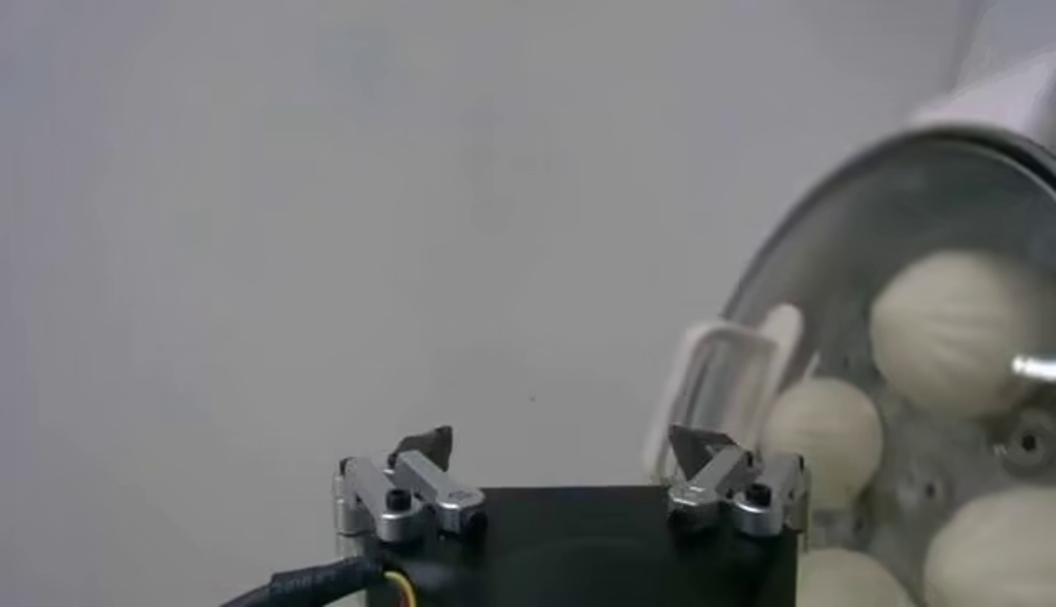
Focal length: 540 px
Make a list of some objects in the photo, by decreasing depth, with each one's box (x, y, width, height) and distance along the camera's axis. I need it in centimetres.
white steamed bun: [762, 379, 121, 131]; 29.2 cm
white steamed bun: [870, 251, 186, 166]; 23.4 cm

